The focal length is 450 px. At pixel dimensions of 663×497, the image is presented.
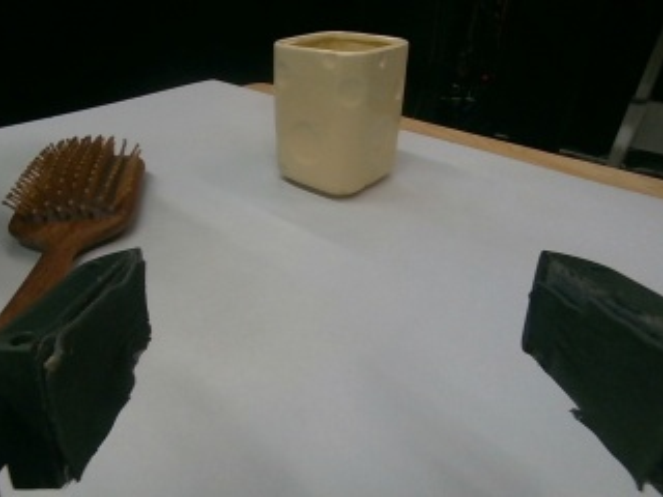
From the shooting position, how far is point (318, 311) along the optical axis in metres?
0.25

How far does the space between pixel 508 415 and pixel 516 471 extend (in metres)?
0.03

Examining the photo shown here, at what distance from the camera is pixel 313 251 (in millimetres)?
297

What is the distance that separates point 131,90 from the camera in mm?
1135

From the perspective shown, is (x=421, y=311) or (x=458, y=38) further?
(x=458, y=38)

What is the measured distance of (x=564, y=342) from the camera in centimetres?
8.2

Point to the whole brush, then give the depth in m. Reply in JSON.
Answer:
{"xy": [63, 212], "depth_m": 0.287}

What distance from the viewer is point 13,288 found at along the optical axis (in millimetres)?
250

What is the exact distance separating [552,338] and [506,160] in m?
0.39

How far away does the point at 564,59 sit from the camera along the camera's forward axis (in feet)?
5.33

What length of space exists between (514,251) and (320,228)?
0.425 ft

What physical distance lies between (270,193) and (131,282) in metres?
0.29

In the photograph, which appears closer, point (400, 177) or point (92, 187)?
point (92, 187)

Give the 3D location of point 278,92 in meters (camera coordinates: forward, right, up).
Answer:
(0.338, -0.041, 0.118)

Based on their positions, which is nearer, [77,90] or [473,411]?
[473,411]

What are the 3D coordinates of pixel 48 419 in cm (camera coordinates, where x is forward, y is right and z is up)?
(5.9, -4.0, -2.4)

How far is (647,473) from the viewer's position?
0.219 feet

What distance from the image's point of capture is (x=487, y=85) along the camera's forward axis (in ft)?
6.21
